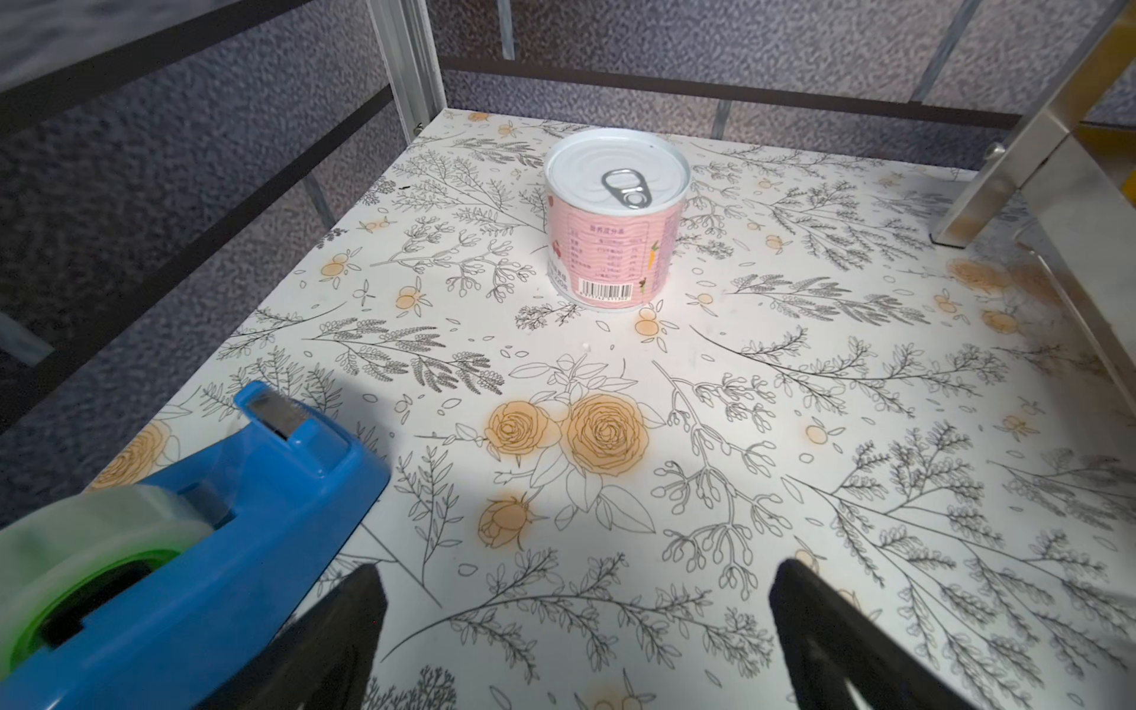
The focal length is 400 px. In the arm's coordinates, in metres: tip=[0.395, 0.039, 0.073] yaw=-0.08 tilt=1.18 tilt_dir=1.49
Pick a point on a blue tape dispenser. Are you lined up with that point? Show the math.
Blue tape dispenser: pixel (202, 535)
Where the gripper would land if lowered vertically: (572, 624)
Error right in the picture ≈ -0.112 m
Error up in the picture ≈ 0.016 m
Picture right, in the arm's axes = (cos(yaw), sin(yaw)) = (cos(-0.08), sin(-0.08)) = (0.997, -0.080)
Picture up, in the arm's axes = (-sin(yaw), cos(yaw)) = (0.080, 0.997)
Move = error right * picture right + error up * picture up = -0.112 * (0.997, -0.080) + 0.016 * (0.080, 0.997) = (-0.110, 0.025) m
Target = tip + move = (0.395, 0.039) + (-0.110, 0.025) = (0.285, 0.064) m
Distance to move = sqrt((-0.110)^2 + 0.025^2) = 0.113 m
Lined up (within 0.02 m)? 0.113 >= 0.02, so no
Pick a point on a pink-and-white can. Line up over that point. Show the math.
Pink-and-white can: pixel (616, 213)
Where the gripper would land if lowered vertically: (572, 624)
Error right in the picture ≈ 0.020 m
Error up in the picture ≈ 0.139 m
Picture right, in the arm's axes = (cos(yaw), sin(yaw)) = (cos(-0.08), sin(-0.08)) = (0.997, -0.080)
Picture up, in the arm's axes = (-sin(yaw), cos(yaw)) = (0.080, 0.997)
Move = error right * picture right + error up * picture up = 0.020 * (0.997, -0.080) + 0.139 * (0.080, 0.997) = (0.031, 0.137) m
Target = tip + move = (0.395, 0.039) + (0.031, 0.137) = (0.426, 0.176) m
Distance to move = sqrt(0.031^2 + 0.137^2) = 0.140 m
Already lined up (within 0.02 m)? 0.140 >= 0.02, so no
